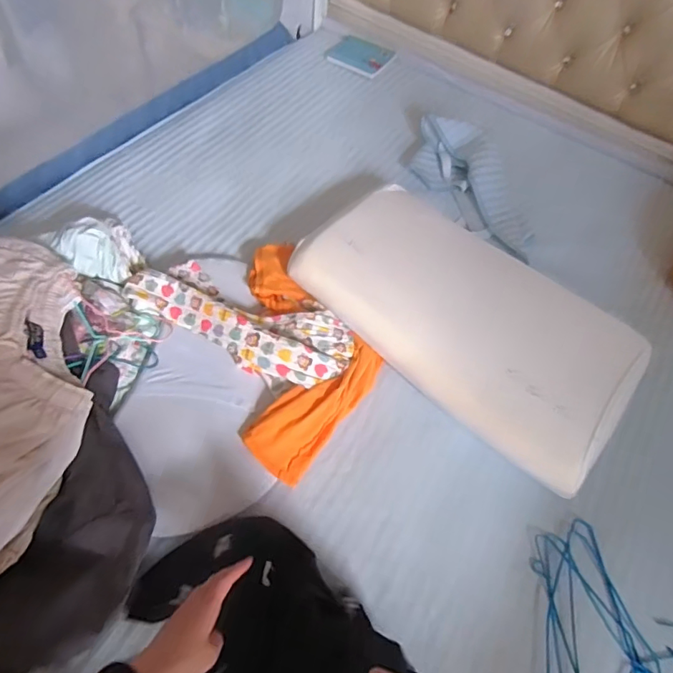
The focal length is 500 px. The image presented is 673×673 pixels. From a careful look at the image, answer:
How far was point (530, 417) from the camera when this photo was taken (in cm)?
90.0

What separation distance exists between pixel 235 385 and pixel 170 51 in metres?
1.249

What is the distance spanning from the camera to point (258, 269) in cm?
100.1

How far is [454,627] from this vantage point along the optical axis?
764mm

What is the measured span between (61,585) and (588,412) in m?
0.872

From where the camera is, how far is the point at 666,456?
94.5 centimetres

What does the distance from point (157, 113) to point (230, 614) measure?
3.772 ft

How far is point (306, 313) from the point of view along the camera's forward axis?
3.010 ft

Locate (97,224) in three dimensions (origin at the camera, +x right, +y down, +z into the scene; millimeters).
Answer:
(-462, -217, 971)

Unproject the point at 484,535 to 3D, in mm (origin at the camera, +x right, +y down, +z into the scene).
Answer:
(249, 336, 846)

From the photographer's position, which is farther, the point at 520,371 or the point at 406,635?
the point at 520,371

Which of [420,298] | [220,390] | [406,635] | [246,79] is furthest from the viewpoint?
[246,79]

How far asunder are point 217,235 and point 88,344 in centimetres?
41.0

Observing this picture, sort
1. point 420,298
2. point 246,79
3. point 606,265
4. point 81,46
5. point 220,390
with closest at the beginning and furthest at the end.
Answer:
point 220,390
point 420,298
point 606,265
point 246,79
point 81,46

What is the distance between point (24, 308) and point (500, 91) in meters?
1.308

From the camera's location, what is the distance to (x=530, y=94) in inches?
55.22

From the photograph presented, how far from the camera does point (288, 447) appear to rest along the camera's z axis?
0.827 metres

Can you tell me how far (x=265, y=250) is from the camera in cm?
104.2

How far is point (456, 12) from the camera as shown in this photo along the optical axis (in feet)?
4.696

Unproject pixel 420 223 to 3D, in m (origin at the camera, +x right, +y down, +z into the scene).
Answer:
(0.170, -0.228, 1.018)

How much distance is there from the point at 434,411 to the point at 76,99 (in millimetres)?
1655

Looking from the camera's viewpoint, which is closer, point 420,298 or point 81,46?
point 420,298

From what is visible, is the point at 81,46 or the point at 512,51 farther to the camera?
the point at 81,46
